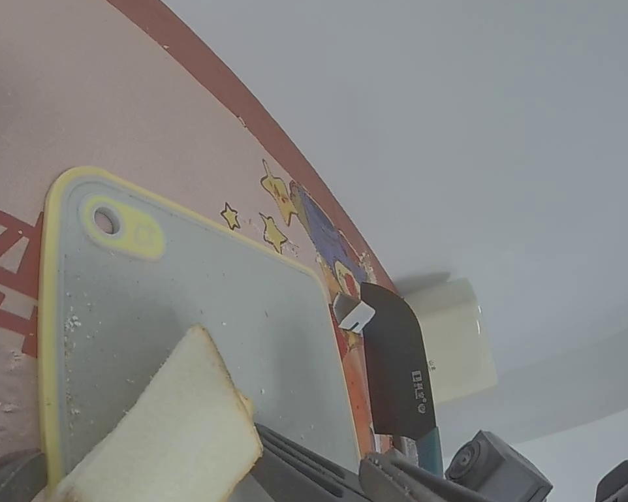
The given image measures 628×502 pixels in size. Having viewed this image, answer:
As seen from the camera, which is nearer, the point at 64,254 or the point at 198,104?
the point at 64,254

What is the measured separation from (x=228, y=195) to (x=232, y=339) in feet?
0.372

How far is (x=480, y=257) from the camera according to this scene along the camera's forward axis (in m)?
0.779

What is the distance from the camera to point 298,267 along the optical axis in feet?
0.978

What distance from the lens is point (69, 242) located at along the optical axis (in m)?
0.103

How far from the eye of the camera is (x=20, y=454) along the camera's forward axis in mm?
58

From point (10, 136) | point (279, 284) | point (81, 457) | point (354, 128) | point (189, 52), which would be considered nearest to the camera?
point (81, 457)

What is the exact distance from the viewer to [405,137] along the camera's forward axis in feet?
1.696

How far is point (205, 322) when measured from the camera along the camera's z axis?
6.20 inches

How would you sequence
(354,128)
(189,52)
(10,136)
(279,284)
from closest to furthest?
(10,136) < (279,284) < (189,52) < (354,128)

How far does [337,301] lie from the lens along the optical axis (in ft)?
1.138

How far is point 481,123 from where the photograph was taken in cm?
51.4

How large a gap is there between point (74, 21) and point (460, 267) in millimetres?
814

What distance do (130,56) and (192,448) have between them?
0.821ft

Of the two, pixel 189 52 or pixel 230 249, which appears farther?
pixel 189 52

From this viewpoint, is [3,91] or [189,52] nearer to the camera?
[3,91]

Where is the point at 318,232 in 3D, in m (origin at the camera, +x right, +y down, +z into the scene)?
(0.005, -0.022, 0.415)

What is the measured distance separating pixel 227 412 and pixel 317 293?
0.701 ft

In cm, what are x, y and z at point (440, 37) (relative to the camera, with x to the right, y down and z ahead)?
(17.2, -26.4, 40.8)

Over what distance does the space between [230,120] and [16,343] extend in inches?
11.14

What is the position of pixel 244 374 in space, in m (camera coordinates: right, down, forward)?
(-0.034, 0.065, 0.170)

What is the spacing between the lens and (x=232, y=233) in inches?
8.59

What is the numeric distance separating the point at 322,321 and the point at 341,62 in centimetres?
31.7
